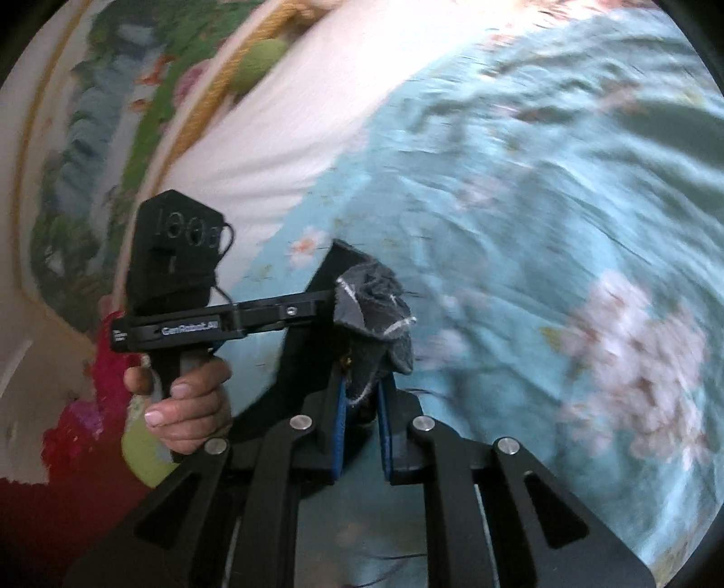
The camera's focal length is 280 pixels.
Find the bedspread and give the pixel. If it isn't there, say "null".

(543, 225)

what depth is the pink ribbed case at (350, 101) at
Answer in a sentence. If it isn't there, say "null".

null

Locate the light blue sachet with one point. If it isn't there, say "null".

null

